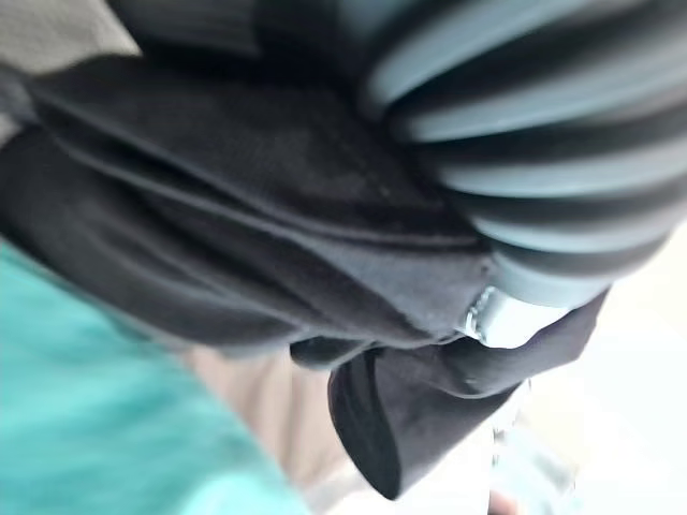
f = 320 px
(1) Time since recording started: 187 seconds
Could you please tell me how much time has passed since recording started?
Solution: 187 seconds have passed since recording started.
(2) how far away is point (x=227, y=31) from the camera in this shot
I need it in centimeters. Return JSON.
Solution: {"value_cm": 6.5}
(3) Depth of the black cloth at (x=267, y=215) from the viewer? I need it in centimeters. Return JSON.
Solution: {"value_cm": 7.5}
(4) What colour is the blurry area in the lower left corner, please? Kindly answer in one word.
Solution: Turquoise
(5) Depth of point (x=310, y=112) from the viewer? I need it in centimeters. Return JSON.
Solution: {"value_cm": 7.1}
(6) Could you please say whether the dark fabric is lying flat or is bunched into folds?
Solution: The dark fabric is bunched into folds.
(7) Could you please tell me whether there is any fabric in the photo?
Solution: Yes, there is.
